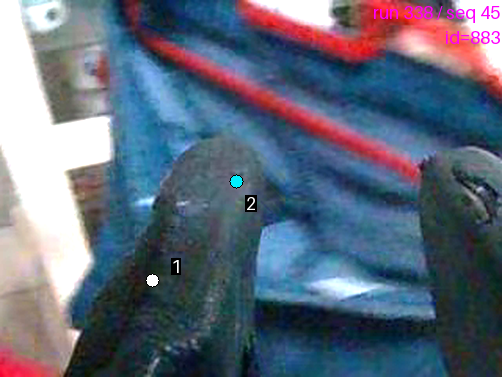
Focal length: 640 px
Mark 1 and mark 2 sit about 20 mm from each other.
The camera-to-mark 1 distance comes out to 67 mm.
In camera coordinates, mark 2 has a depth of 83 mm.
